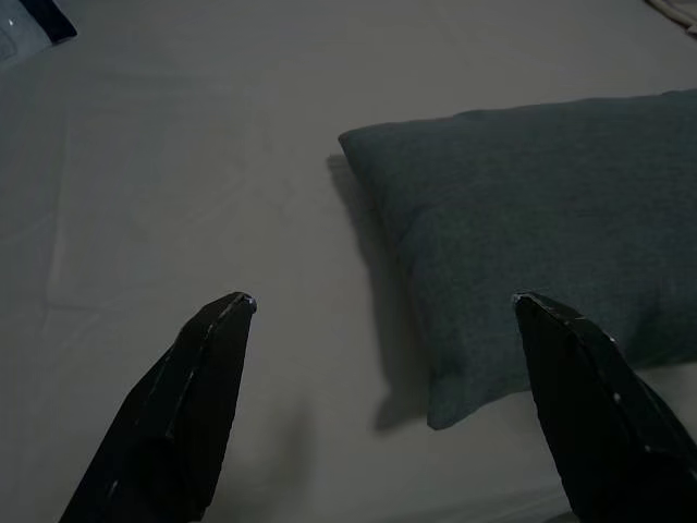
Prompt: Give the depth of the spot at pixel (649,156) relative to the camera. Answer in centimeters. Reply in plain English.
Response: The range from the camera to the spot at pixel (649,156) is 33.0cm.

Prompt: distance from camera to the spot at pixel (404,445) in centimeters? Reply in plain English.
Response: The spot at pixel (404,445) appears at a camera distance of 32.5cm.

Prompt: From the camera, how far is the spot at pixel (387,379) in centimeters? Reply in plain English.
Response: From the viewpoint of this photo, the spot at pixel (387,379) is 35.1cm away.

Prompt: Depth estimate for the spot at pixel (153,172), please. Answer in centimeters. Reply in plain English.
Response: The spot at pixel (153,172) lies at roughly 50.3cm from the camera.

Prompt: How far into the scene is the spot at pixel (187,131), counting from the camera in centimeters? Reply in plain English.
Response: The spot at pixel (187,131) lies at roughly 53.8cm from the camera.

